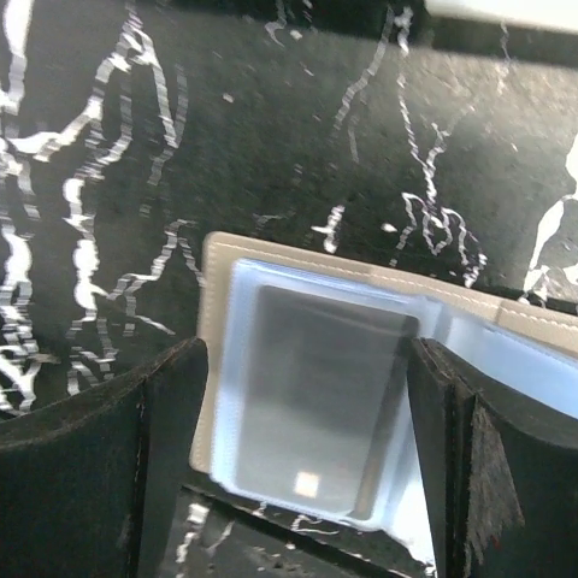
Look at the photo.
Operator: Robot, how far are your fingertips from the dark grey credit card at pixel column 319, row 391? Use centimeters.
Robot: 2.7 cm.
